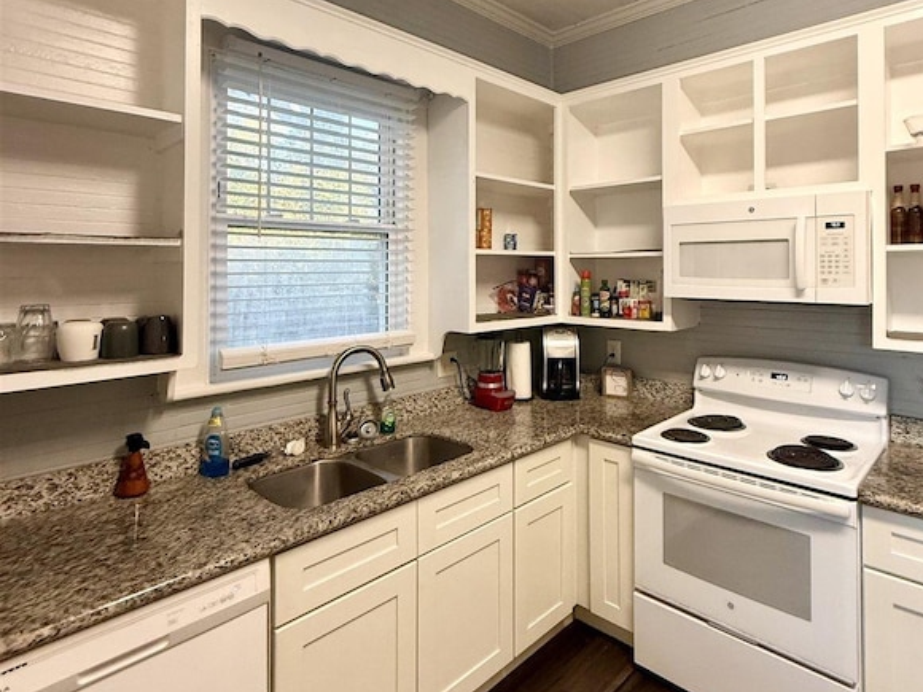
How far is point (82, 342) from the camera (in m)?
1.45
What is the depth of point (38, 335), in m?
1.46
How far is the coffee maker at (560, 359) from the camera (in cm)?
272.9
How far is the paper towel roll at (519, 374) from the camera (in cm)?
266.8
